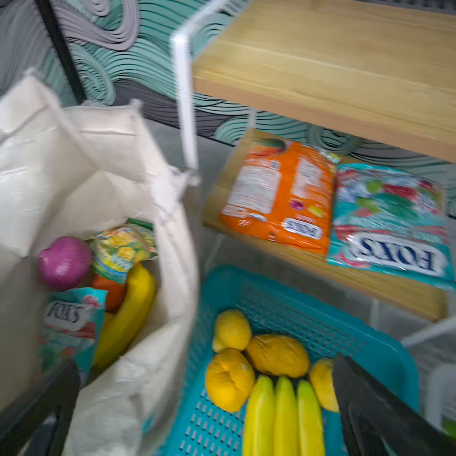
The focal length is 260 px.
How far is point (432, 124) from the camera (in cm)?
15.7
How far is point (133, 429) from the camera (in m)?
0.18
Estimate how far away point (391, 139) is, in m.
0.16
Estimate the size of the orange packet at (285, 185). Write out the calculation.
Actual size ≈ 13.7 cm
Edges: (271, 240), (297, 142)
Size in pixels = sqrt((297 - 271)^2 + (240 - 142)^2) = 101 px
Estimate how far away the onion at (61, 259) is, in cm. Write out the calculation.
Actual size ≈ 6.5 cm
Edges: (50, 245), (80, 281)
Size in pixels = sqrt((80 - 50)^2 + (281 - 245)^2) = 47 px
Distance = focal length * actual size / size in pixels = 260 * 6.5 / 47 = 36.0 cm
